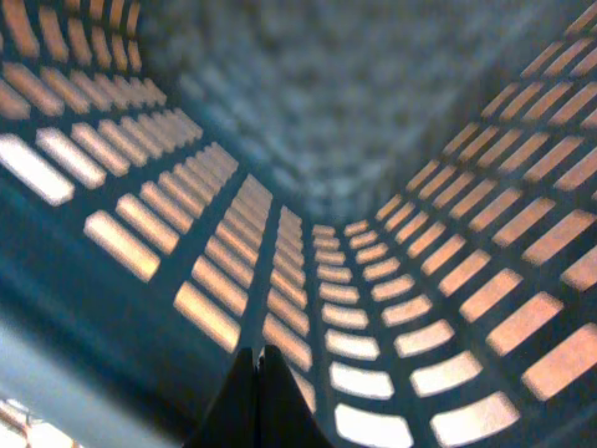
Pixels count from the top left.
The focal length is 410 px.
measured depth of point [316, 202]	13 inches
distance camera to point [225, 100]	12 inches
point [411, 70] camera depth	12 inches
more distant: point [467, 25] or point [234, 403]	Point [467, 25]
straight-line distance point [234, 403] to point [225, 100]	11 inches
point [508, 56] observed depth	12 inches
sensor-to-point [423, 157] distance	13 inches
